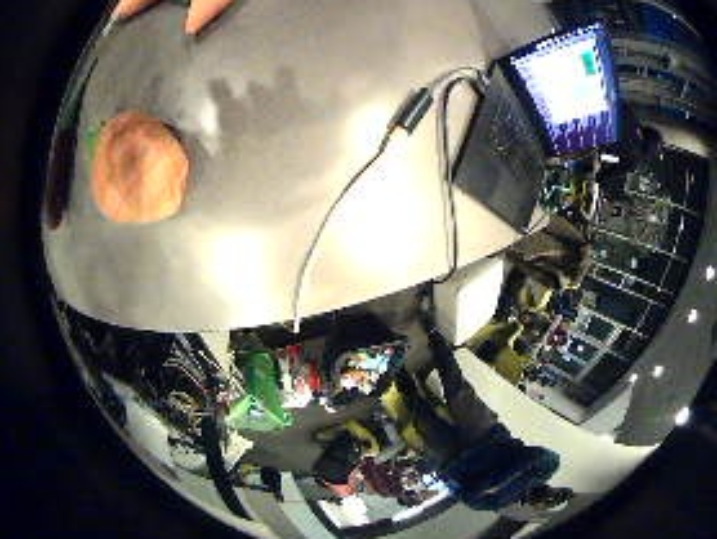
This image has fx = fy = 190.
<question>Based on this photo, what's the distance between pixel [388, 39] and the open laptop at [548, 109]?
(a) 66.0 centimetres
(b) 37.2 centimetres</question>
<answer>b</answer>
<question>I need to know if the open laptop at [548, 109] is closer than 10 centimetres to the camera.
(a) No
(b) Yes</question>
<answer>a</answer>
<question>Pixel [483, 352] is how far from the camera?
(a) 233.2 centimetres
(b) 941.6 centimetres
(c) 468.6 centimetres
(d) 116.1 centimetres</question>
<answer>a</answer>
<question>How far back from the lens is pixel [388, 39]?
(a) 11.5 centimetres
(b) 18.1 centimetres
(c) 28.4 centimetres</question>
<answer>a</answer>
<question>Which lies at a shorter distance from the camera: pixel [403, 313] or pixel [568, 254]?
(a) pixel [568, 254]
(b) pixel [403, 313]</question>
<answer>a</answer>
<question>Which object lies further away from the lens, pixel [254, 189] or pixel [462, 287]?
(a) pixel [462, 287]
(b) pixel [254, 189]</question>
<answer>a</answer>
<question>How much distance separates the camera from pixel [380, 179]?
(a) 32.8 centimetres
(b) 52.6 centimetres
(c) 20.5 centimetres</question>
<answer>c</answer>
